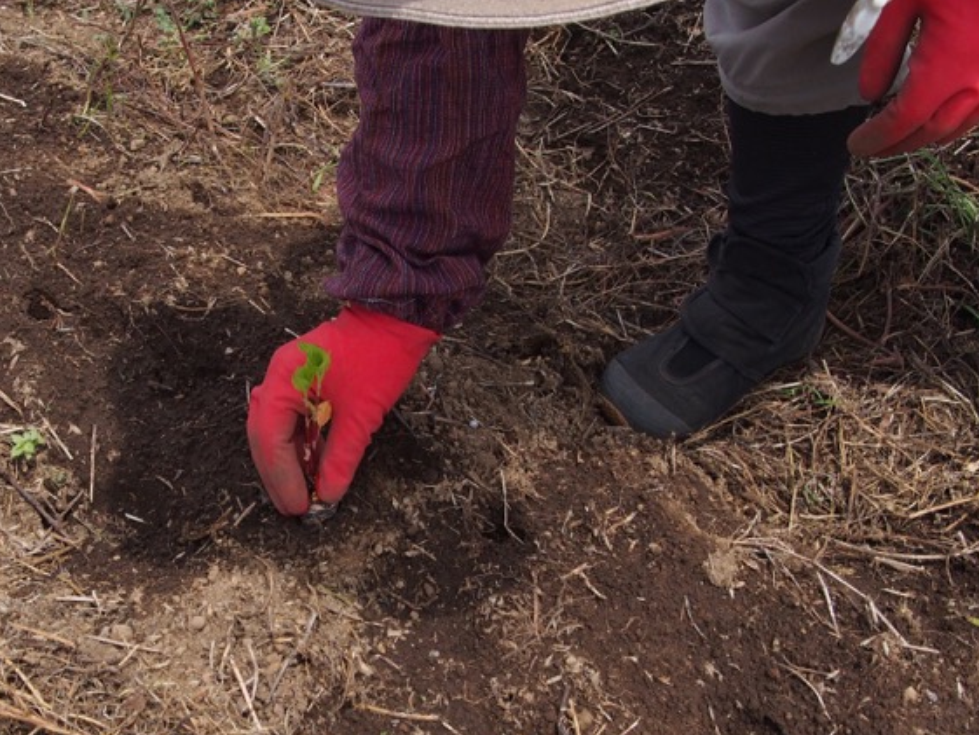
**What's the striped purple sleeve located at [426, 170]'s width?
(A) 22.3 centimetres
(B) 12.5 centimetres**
(B) 12.5 centimetres

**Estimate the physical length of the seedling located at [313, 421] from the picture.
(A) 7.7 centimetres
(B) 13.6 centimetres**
(B) 13.6 centimetres

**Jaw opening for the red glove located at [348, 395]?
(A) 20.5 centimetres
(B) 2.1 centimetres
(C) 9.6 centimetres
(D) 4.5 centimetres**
(C) 9.6 centimetres

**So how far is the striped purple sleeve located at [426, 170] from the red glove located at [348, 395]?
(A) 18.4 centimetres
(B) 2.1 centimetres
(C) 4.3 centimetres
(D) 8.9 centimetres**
(A) 18.4 centimetres

